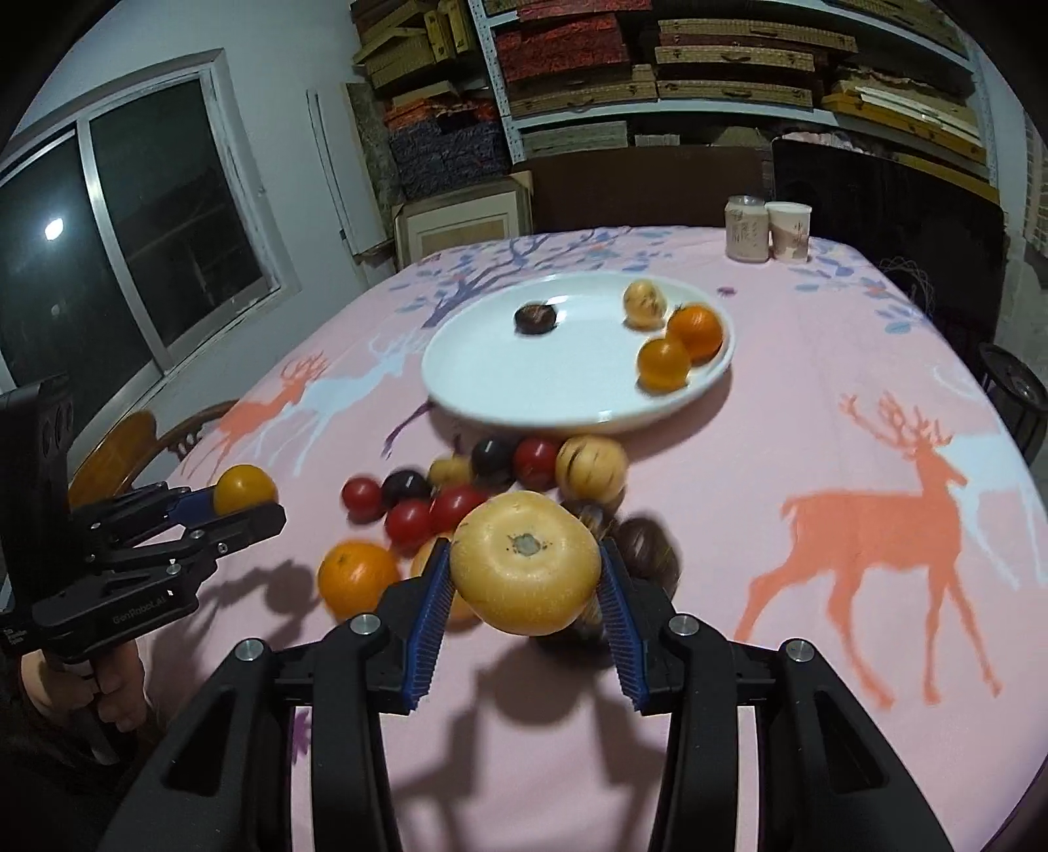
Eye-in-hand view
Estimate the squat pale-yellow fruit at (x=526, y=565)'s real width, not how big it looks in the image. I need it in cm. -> 4.4
